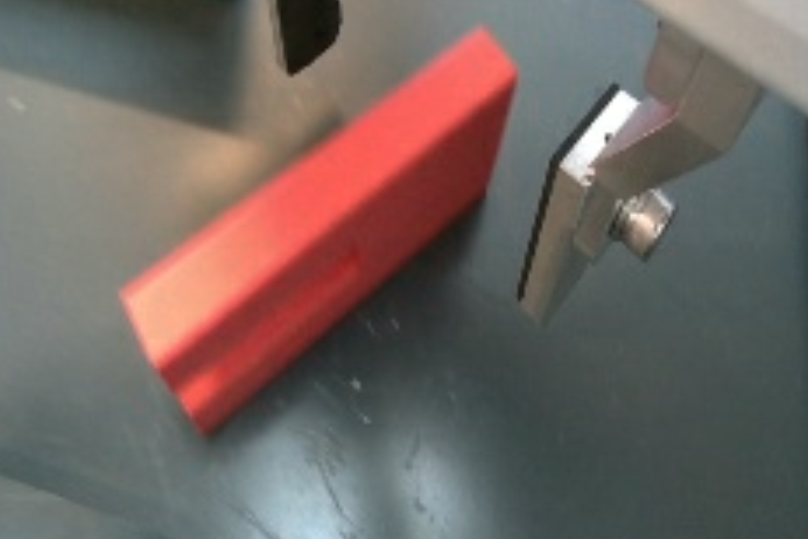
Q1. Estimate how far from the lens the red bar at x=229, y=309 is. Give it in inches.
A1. 4.5 in.

